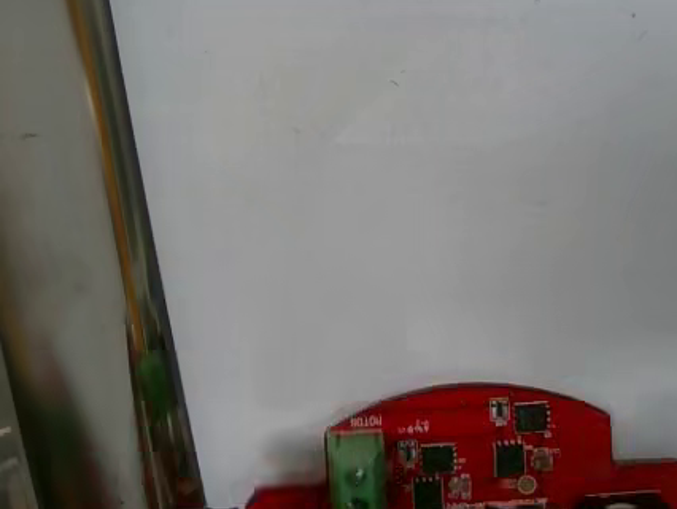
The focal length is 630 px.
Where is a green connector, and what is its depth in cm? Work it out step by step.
Pixel: (356, 468)
Edges: (331, 495), (385, 491)
Span in the image = √((385 − 331)² + (495 − 491)²) = 54 px
Real span ≈ 1.0 cm
Depth = focal length × real span ÷ span in the image = 630 × 1.0 ÷ 54 = 11.7 cm
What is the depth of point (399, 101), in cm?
10.9
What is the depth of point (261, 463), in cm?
12.4
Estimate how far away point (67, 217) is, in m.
0.105
